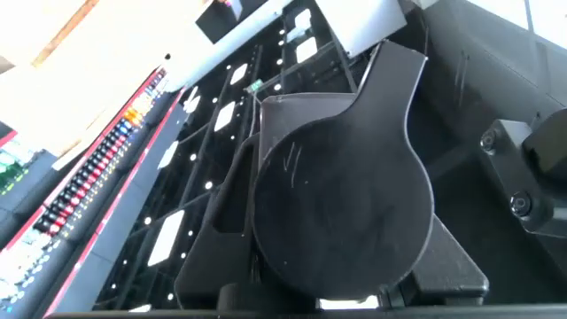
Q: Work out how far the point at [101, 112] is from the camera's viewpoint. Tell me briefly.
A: About 85.1 centimetres from the camera.
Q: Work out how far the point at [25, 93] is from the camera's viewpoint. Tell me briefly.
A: About 71.0 centimetres from the camera.
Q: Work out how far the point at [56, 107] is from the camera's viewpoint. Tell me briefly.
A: About 76.6 centimetres from the camera.
